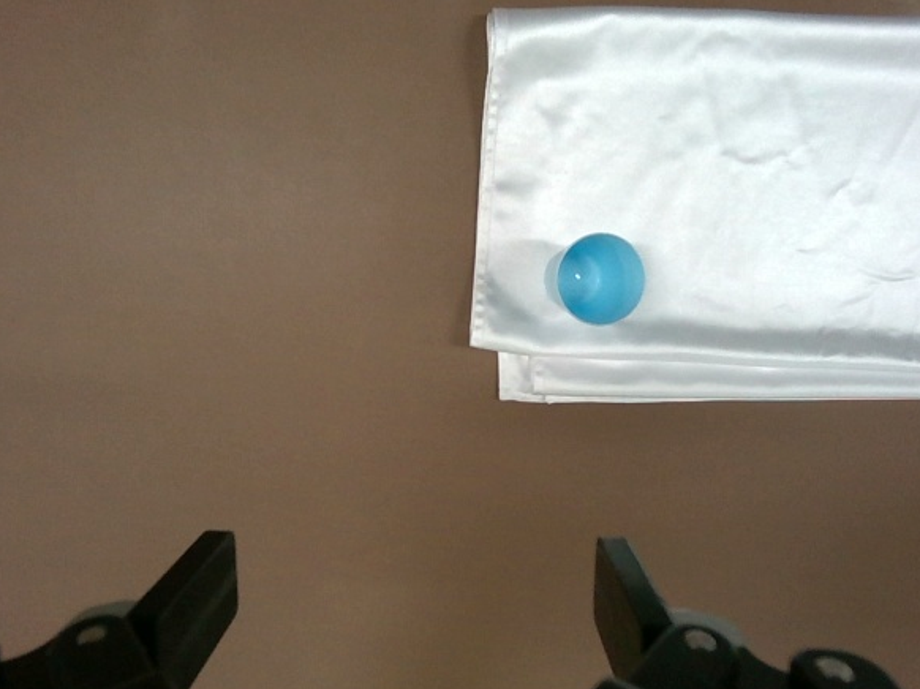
1. Teleop check: in the wrist view, should I jog up or down to line up with the cup near (598, 278), and how far in cm? Just the number. Count down as positive.
-7.7
2. left or right for the cup near (598, 278)
right
3. Give me the depth of the cup near (598, 278). Use cm. Just the number.
51.1
